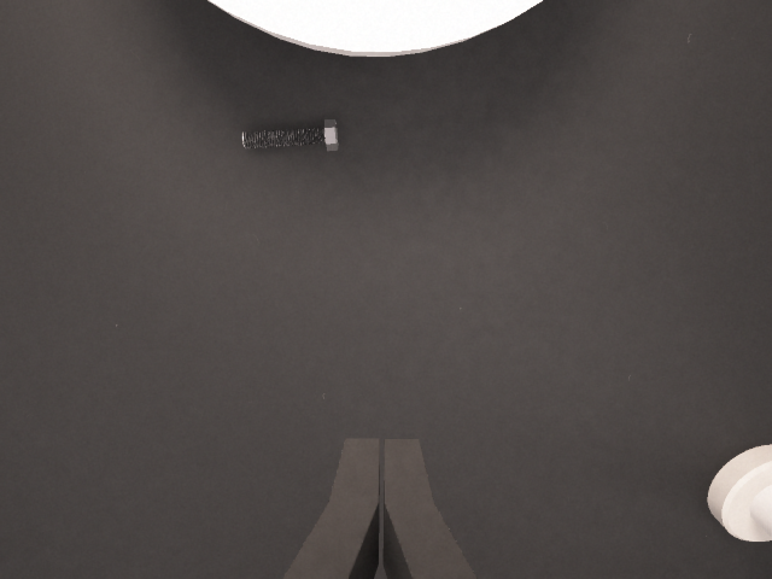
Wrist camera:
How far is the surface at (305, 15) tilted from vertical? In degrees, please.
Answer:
~28 deg
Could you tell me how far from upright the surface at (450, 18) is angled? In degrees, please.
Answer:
~21 deg
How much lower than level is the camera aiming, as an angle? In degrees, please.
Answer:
~70 deg
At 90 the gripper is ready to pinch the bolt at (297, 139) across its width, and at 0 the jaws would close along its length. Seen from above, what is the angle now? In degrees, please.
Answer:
~4 deg
